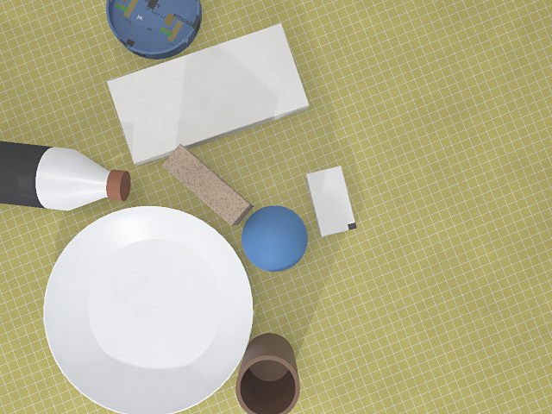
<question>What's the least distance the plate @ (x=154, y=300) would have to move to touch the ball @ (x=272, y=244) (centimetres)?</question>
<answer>0.8</answer>
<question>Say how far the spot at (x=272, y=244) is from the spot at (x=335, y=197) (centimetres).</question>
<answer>9.1</answer>
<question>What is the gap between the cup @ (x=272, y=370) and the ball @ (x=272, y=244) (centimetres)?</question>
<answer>6.6</answer>
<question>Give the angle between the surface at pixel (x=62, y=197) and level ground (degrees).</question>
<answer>46</answer>
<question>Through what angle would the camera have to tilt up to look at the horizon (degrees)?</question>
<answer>88</answer>
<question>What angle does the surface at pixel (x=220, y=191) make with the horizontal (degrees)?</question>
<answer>0</answer>
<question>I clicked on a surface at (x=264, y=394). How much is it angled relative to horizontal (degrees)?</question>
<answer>89</answer>
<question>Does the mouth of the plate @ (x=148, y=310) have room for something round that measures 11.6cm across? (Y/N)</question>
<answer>Y</answer>
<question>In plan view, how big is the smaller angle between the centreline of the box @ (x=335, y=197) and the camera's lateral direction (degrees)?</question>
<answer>76</answer>
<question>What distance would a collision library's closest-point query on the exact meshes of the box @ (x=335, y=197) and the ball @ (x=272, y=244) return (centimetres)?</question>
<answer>1.7</answer>
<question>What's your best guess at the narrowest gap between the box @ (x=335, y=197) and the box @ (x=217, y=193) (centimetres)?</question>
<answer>6.0</answer>
